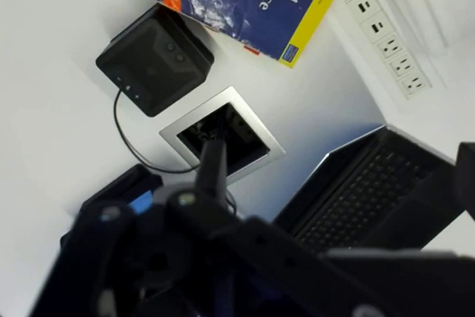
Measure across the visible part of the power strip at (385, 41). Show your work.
Physical size ≈ 9.5 cm
Edge pixels: (354, 62), (408, 27)
Apparent size = √((408 - 354)² + (62 - 27)²) = 64 px
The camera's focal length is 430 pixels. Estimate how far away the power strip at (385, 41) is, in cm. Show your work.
Distance = focal length · physical size / apparent size = 430 · 9.5 / 64 = 63.8 cm
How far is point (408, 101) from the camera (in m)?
0.71
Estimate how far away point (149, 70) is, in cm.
61.7
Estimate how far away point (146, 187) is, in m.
0.78
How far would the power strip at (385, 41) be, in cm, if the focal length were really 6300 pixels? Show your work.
Distance = focal length · physical size / apparent size = 6300 · 9.5 / 64 = 935.2 cm
